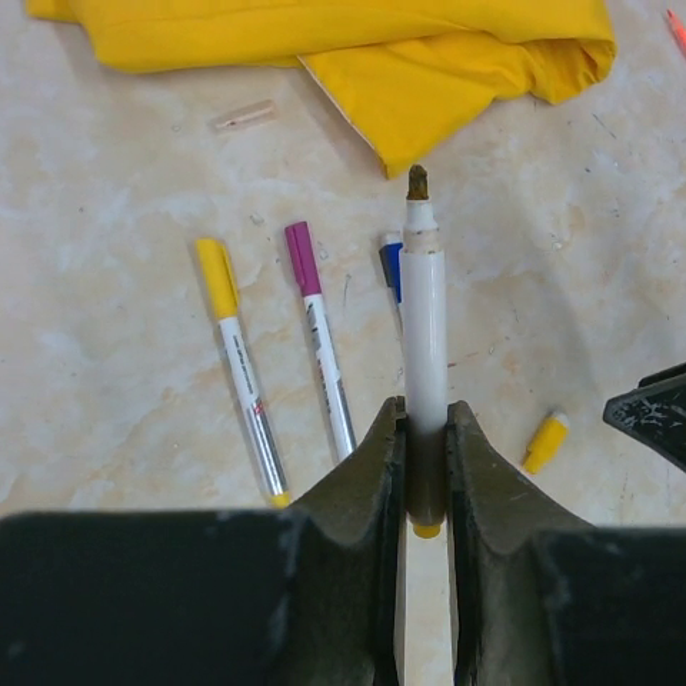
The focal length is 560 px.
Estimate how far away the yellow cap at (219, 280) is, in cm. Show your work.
Actual span: about 4.0 cm
Edge pixels: (209, 239), (229, 317)
Span in the image = sqrt((229 - 209)^2 + (317 - 239)^2) = 81 px
Distance from the camera = focal length * actual span / span in the image = 560 * 4.0 / 81 = 27.7 cm
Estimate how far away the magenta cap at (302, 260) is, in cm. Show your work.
Actual span: about 4.0 cm
Edge pixels: (294, 223), (311, 295)
Span in the image = sqrt((311 - 294)^2 + (295 - 223)^2) = 74 px
Distance from the camera = focal length * actual span / span in the image = 560 * 4.0 / 74 = 30.3 cm
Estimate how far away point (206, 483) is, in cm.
27.6
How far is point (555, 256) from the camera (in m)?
0.367
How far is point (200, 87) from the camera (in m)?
0.297
